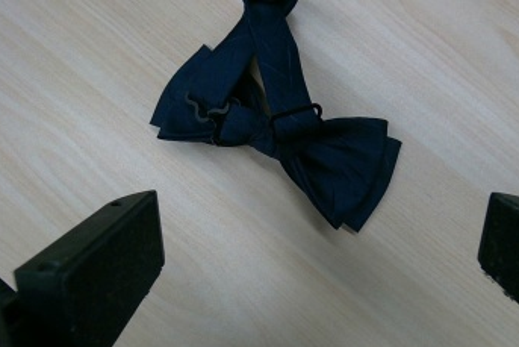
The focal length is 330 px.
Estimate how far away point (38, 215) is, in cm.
17.1
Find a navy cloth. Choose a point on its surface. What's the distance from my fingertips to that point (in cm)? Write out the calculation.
Where the fingertips would meet: at (317, 200), depth ≈ 11.2 cm
Navy cloth: at (338, 153), depth ≈ 14.8 cm
Ahead = object depth - fingertip depth = 14.8 - 11.2 = 3.6 cm
Right of the fingertips ≈ 1.2 cm
Down from the fingertips ≈ -1.9 cm
Distance = √(ahead² + right² + down²) = √(3.6² + 1.2² + (-1.9)²) = 4.2 cm
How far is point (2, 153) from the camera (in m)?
0.173
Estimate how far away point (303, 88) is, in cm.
13.1
